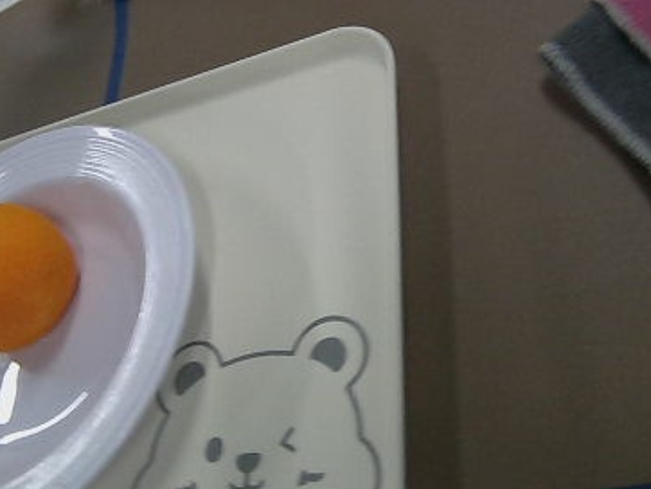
Prompt: How far is the point at column 342, row 53 from me, looking through this camera? I need it in inches. Return JSON.
Response: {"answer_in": 17.0}

Prompt: The point at column 344, row 202: less than 20 inches from camera? Return JSON.
Response: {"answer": true}

Prompt: Relative to the camera, is the point at column 396, row 117 nearer than the point at column 572, row 162? Return JSON.
Response: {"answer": false}

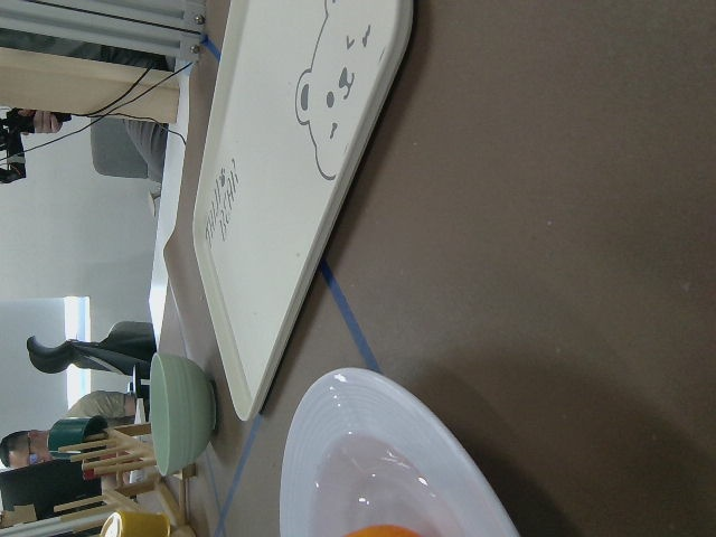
Prompt: How far is the point at column 199, row 486 from me, looking through this camera? I need it in inches. Return JSON.
Response: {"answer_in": 25.9}

Prompt: The point at column 633, row 217: less than 3 inches from camera? Return JSON.
Response: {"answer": false}

Prompt: Relative to the camera, is the point at column 637, row 271 nearer than the point at column 417, row 468? Return JSON.
Response: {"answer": true}

